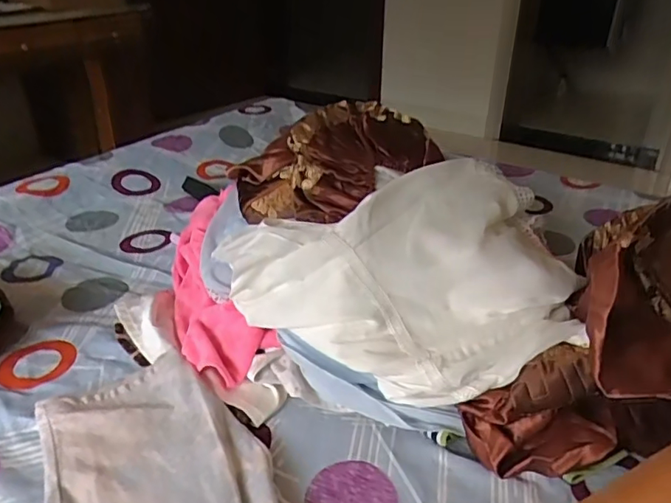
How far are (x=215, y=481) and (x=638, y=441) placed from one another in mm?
436

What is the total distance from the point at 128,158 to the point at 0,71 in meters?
0.840

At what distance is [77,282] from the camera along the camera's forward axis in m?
0.863

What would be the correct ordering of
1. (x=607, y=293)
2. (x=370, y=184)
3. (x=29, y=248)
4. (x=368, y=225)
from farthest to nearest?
(x=29, y=248), (x=370, y=184), (x=368, y=225), (x=607, y=293)

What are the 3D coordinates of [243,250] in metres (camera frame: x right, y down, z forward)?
(-0.110, -0.001, 0.662)

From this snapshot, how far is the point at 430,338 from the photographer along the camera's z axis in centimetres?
63.6

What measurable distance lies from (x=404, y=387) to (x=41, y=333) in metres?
0.505

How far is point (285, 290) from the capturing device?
0.657 metres

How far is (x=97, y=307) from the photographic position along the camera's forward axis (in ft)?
2.742

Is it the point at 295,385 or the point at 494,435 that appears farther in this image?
the point at 295,385

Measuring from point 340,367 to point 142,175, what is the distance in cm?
73.1

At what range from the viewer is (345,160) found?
27.66 inches

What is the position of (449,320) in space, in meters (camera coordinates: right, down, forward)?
(0.136, 0.082, 0.657)

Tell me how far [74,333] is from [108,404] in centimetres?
15.3

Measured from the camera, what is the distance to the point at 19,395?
668mm

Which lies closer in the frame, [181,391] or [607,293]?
[607,293]

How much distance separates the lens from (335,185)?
70.1cm

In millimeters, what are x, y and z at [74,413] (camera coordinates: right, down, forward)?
(-294, 183, 621)

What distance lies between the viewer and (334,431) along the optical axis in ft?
2.123

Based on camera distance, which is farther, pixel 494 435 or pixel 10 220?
pixel 10 220

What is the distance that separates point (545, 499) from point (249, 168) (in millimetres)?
531

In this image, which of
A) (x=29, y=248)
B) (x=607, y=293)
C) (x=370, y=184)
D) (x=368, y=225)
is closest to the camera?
(x=607, y=293)

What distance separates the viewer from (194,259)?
805 mm
